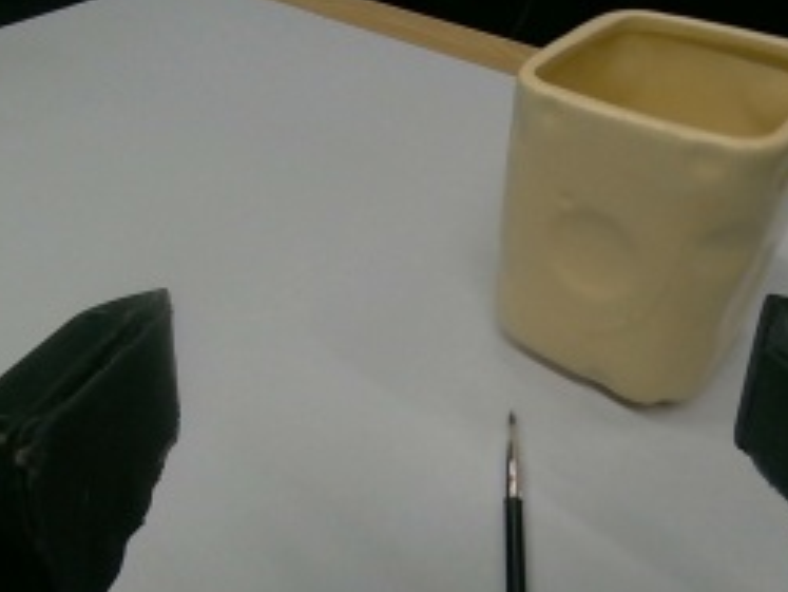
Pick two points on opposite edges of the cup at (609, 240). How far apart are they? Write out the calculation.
True size ≈ 13.0 cm
Endpoints: (553, 361), (712, 23)
Apparent size = sqrt((712 - 553)^2 + (361 - 23)^2) = 374 px
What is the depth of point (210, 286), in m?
0.311
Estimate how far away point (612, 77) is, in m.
0.257
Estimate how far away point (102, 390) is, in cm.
7.4
